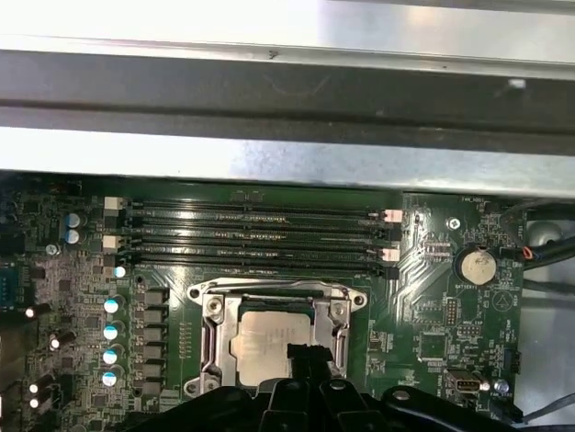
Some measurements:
> Does the coin battery at 475,267 sit beyond the 50 centimetres mark from the camera?
No.
> Can you measure the surface at 549,421 to the cpu at 269,338? Give it in centimeters. No need to be exact.
19 centimetres.
> Could you estimate how far the cpu at 269,338 is from the camera? Give it in centimeters. No need to be exact.
20 centimetres.
> From this vantage point, how far off is the surface at 549,421? Give it in centimeters. No need to be exact.
23 centimetres.
> What is the depth value of the surface at 453,385? Give it in centimeters. No need to be exact.
21 centimetres.
